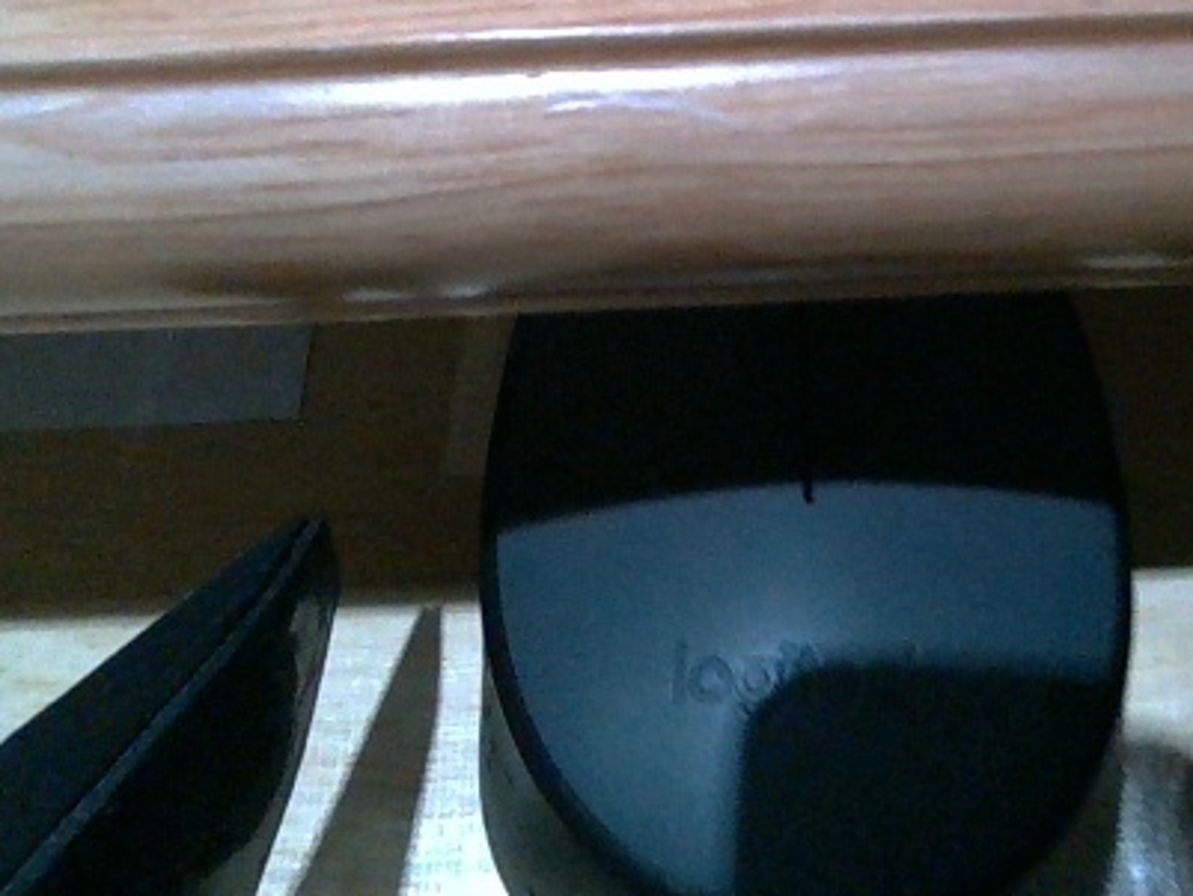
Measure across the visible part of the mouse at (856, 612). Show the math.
Real span ≈ 5.4 cm
Endpoints: (484, 629), (1129, 601)
Span in the image = √((1129 - 484)² + (629 - 601)²) = 646 px
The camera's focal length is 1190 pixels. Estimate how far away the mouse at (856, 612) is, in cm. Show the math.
Depth = focal length × real span / span in the image = 1190 × 5.4 / 646 = 9.9 cm
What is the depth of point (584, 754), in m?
0.093
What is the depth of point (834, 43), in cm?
6.3
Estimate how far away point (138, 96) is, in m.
0.062
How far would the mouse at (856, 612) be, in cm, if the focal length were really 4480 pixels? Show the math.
Depth = focal length × real span / span in the image = 4480 × 5.4 / 646 = 37.4 cm
